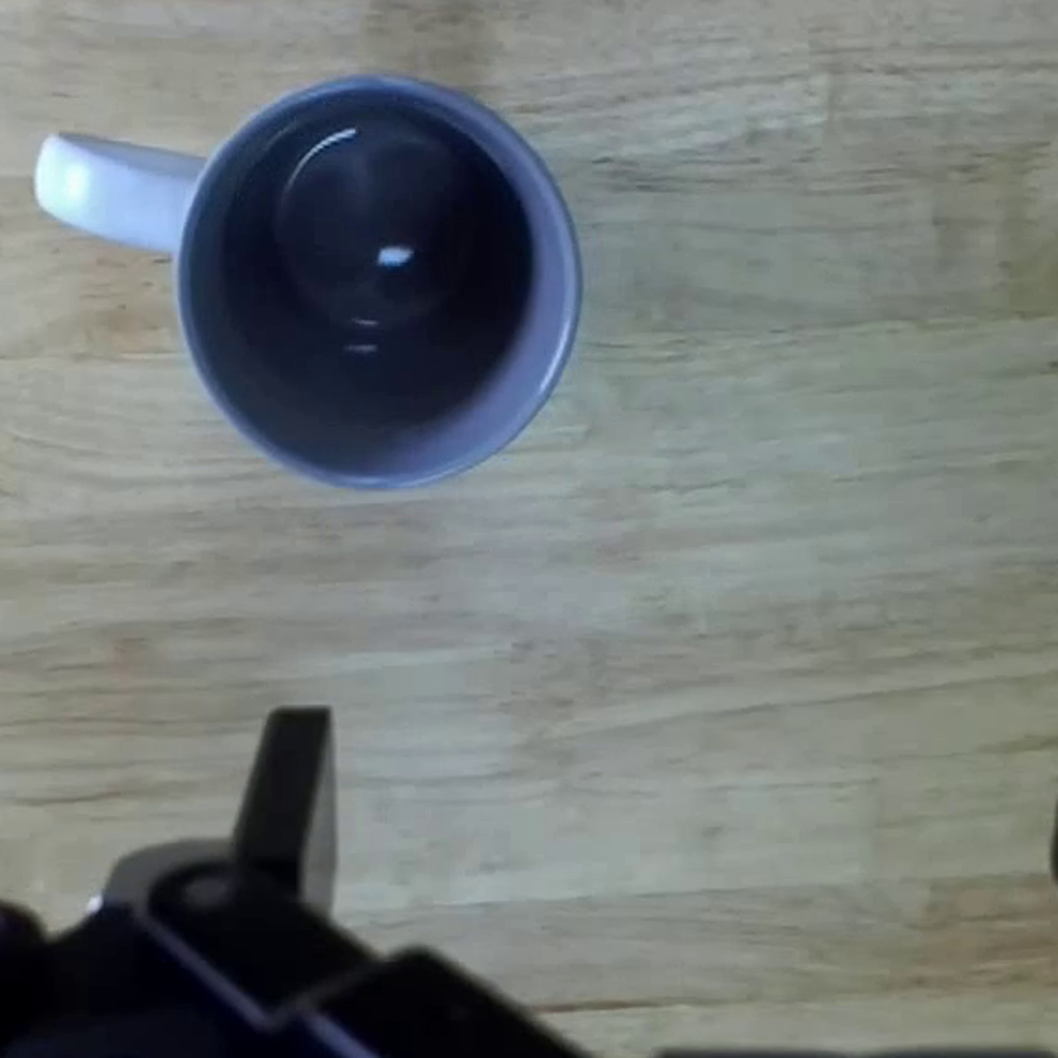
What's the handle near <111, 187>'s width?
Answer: 0.022 metres
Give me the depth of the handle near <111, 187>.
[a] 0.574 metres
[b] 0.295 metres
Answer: b
